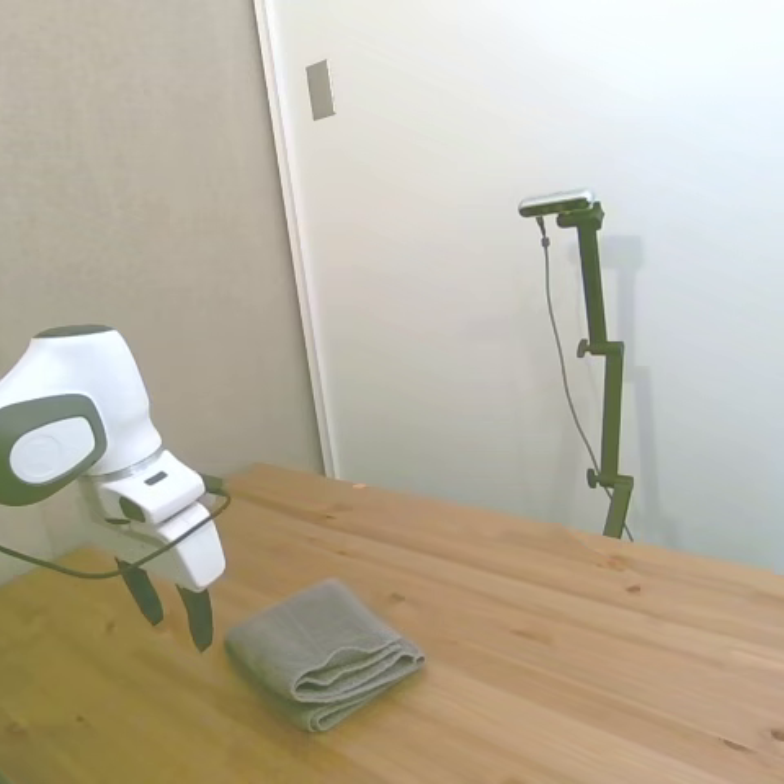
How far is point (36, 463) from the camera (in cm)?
51.6
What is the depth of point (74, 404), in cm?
54.1
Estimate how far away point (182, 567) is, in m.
0.603
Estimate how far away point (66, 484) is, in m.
0.540
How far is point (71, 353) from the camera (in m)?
0.557
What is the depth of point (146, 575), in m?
0.715
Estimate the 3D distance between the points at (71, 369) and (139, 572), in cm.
26.7
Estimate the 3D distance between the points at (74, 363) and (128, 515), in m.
0.148
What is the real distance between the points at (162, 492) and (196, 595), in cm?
12.8
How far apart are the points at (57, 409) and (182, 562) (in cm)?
17.8
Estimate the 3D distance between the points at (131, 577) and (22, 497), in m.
0.221
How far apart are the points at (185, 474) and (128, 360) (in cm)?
12.0
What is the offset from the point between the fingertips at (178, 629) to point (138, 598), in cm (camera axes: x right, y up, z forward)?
-4.8, 3.1, 0.9
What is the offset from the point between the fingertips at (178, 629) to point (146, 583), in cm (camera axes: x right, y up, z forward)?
-3.9, 4.7, 1.0
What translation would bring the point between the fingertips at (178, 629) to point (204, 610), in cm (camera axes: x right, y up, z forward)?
3.9, 3.6, -4.4
